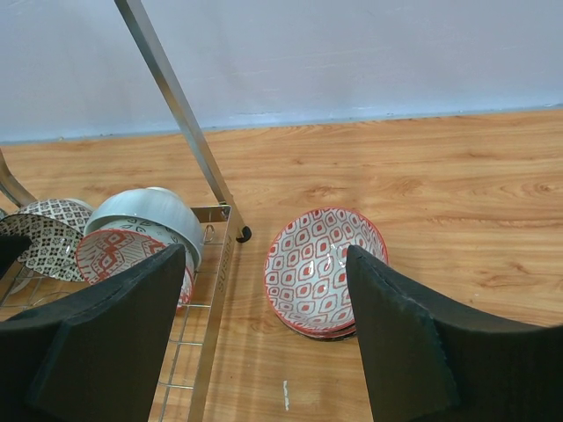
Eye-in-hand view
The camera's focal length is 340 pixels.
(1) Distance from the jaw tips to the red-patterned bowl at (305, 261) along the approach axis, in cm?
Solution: about 10.9 cm
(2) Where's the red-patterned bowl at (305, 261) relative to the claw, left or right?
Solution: right
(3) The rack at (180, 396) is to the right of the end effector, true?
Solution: no
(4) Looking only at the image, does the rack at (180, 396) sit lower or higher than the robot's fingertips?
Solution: lower
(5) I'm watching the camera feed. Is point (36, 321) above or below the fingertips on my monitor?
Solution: below
